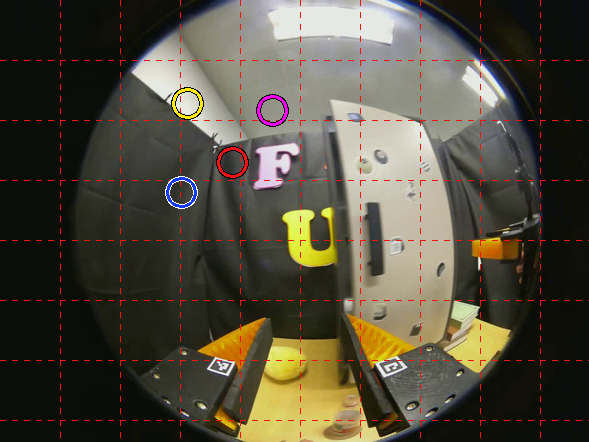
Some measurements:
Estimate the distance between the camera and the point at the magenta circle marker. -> 244.3cm.
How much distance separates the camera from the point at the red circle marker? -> 121.4cm.
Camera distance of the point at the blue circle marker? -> 99.9cm.
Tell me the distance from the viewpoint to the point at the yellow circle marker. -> 145.5cm.
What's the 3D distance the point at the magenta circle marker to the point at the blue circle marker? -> 222.5cm.
